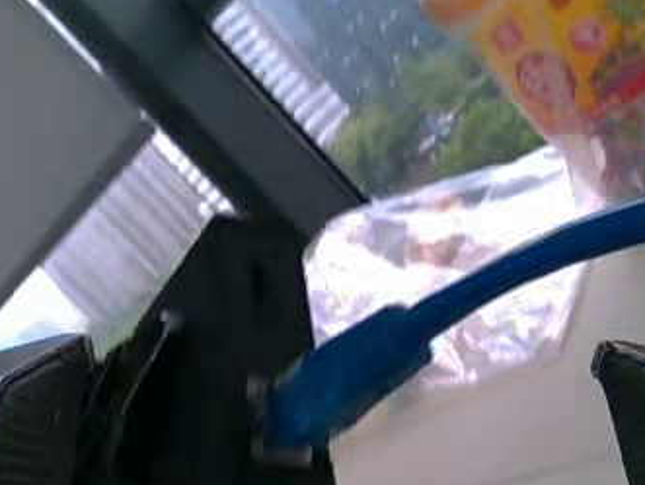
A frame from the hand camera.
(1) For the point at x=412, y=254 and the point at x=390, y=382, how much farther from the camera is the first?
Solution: 17.1 in behind.
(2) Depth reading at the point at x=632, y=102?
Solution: 15.3 in from the camera.
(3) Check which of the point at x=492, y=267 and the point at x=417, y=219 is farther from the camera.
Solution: I think the point at x=417, y=219.
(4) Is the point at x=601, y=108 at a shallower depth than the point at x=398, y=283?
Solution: Yes.
